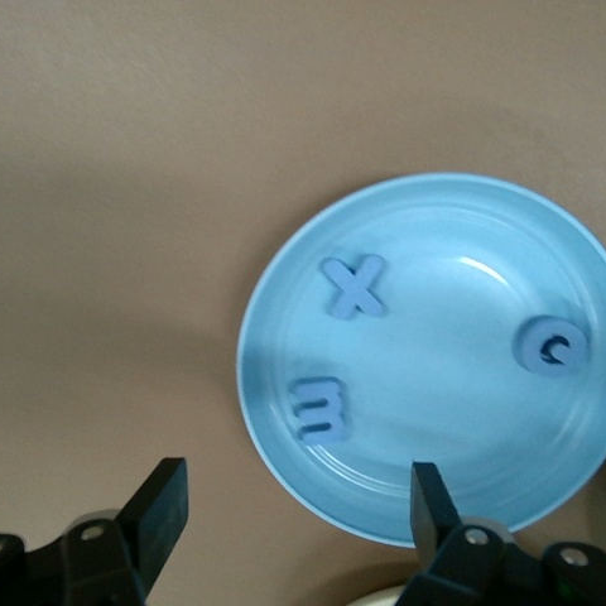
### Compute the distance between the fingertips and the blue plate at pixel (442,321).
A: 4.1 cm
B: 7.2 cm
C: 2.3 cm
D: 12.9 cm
D

